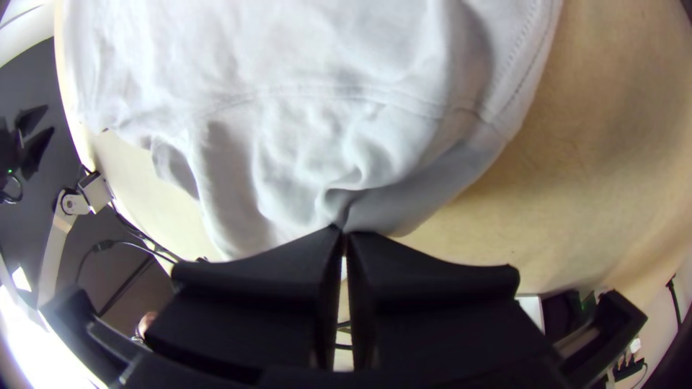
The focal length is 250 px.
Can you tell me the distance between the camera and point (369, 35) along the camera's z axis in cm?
7.8

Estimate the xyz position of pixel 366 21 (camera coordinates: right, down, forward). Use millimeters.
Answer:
(8, -50, 75)

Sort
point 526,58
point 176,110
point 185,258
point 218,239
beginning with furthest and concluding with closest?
point 185,258 > point 218,239 > point 176,110 > point 526,58

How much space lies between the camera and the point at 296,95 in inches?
3.80

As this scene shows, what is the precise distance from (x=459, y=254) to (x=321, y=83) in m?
0.11

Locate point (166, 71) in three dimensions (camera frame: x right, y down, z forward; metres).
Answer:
(-0.107, -0.056, 0.113)

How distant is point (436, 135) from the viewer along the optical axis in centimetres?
8.4

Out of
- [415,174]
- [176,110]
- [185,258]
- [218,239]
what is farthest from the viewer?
[185,258]

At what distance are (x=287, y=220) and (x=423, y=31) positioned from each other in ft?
0.36

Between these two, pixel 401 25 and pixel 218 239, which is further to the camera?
pixel 218 239

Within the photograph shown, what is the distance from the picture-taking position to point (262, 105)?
0.10m

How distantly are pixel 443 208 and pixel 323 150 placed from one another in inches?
2.39

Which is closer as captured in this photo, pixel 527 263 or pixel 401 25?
pixel 401 25

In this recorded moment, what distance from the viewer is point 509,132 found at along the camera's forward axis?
3.06 inches

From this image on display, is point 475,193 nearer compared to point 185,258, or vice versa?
point 475,193

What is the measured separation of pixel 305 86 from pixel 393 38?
3.9 cm

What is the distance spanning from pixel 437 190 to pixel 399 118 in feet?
0.11

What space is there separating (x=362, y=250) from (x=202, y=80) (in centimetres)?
11.2

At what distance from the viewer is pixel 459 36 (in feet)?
0.22

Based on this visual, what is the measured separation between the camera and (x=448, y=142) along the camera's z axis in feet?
0.29

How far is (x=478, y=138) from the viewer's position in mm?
83

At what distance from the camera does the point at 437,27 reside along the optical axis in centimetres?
6.7

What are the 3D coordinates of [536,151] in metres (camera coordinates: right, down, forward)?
(0.078, -0.005, 0.079)
